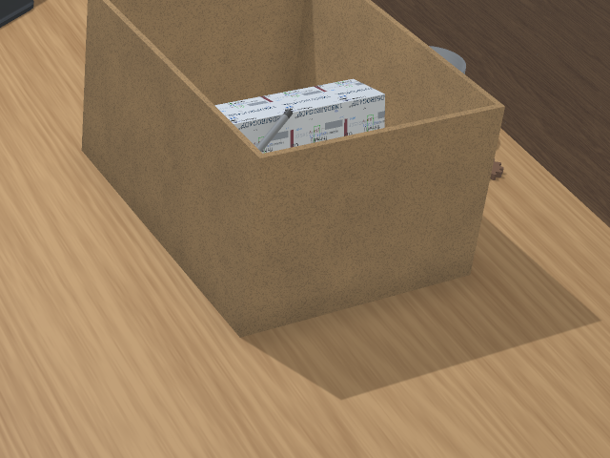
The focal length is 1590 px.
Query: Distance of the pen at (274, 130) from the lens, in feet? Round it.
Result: 6 feet
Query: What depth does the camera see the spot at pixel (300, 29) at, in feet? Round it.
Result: 7 feet
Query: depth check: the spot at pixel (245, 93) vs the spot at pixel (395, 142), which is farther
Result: The spot at pixel (245, 93)
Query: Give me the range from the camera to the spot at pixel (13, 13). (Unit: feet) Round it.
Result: 7 feet
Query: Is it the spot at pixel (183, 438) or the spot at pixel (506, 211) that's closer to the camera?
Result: The spot at pixel (183, 438)
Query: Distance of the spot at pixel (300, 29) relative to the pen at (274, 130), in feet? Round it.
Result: 1 foot
